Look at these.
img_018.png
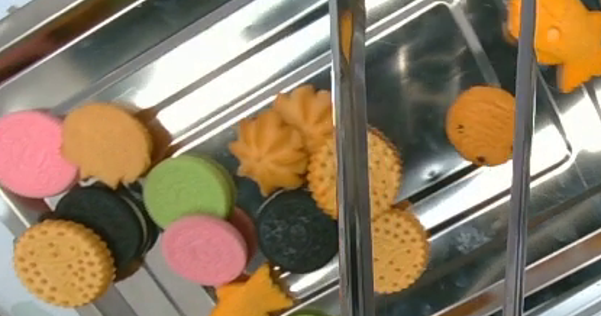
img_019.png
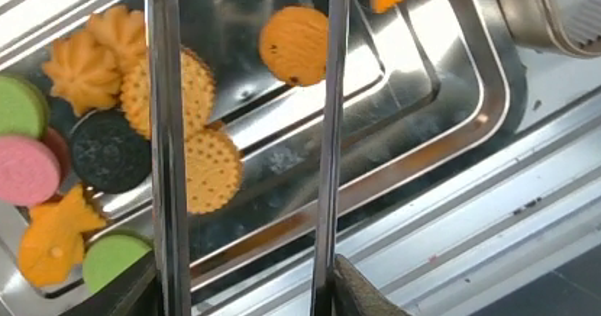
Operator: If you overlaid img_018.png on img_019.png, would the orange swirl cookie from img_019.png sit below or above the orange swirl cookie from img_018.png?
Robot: above
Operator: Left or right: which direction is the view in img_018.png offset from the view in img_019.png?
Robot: left
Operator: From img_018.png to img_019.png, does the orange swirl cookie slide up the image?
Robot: yes
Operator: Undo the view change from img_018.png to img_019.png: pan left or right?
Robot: left
